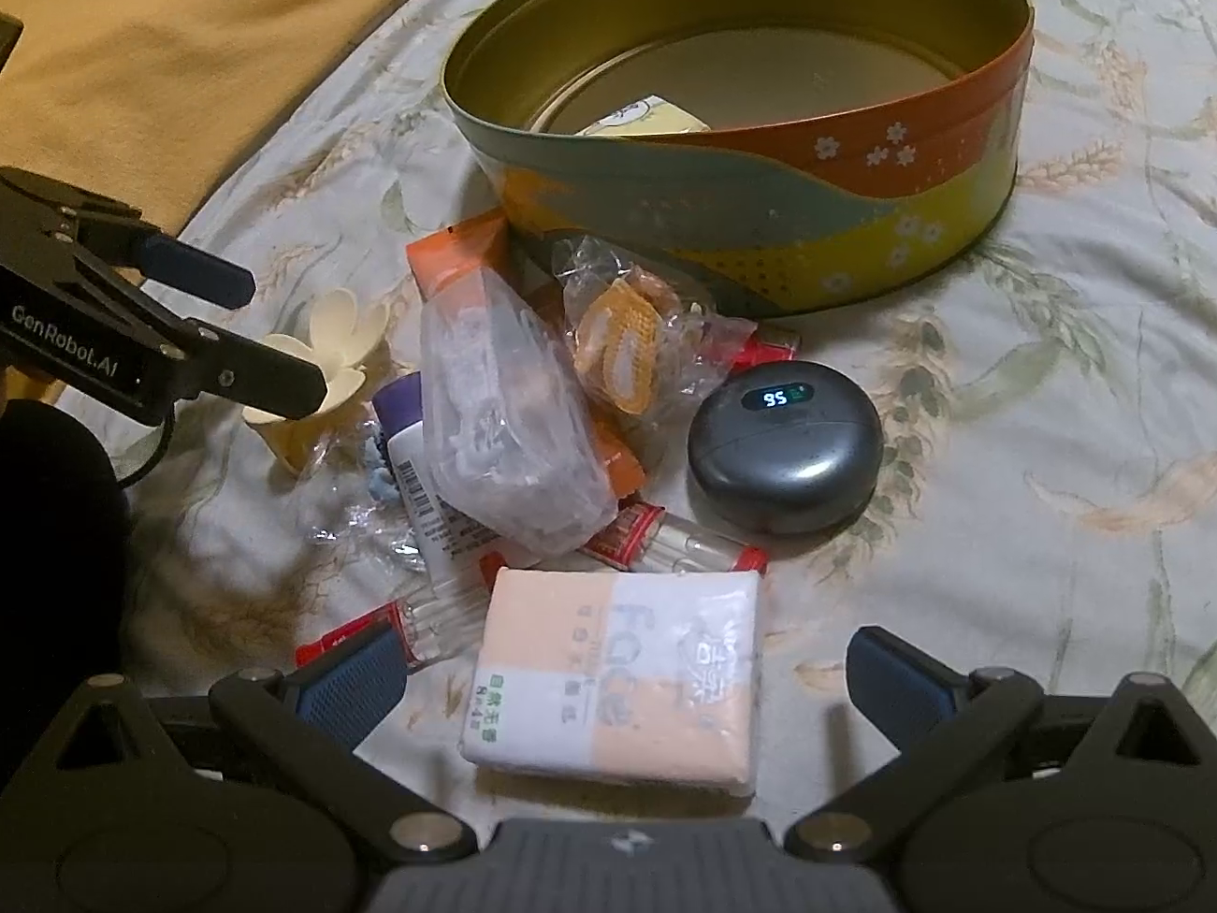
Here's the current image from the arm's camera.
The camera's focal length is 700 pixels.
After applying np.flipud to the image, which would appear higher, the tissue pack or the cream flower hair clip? the tissue pack
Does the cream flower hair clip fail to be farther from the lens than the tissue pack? no
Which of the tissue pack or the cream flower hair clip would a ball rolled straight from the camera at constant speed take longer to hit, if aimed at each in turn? the cream flower hair clip
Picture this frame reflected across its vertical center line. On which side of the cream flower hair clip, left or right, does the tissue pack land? left
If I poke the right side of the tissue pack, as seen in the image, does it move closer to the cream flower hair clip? yes
